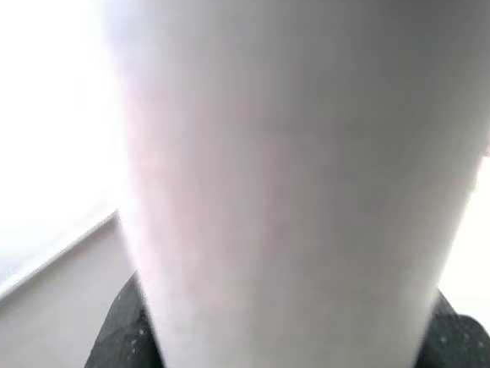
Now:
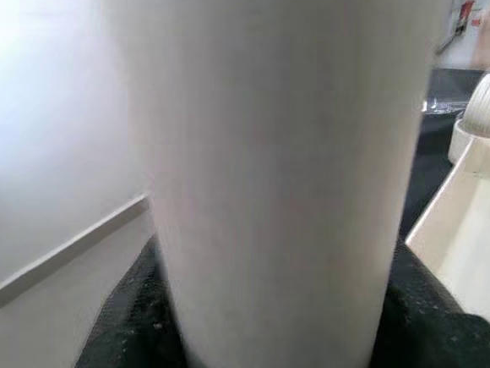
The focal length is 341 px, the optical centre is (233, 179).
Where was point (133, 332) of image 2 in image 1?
on the gripper
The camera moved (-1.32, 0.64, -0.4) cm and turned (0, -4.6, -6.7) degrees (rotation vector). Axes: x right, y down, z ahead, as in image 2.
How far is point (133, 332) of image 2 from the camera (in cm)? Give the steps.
Same point in image 1: it moves with the camera, so can't triangulate
Depth by eye: about 5.8 cm
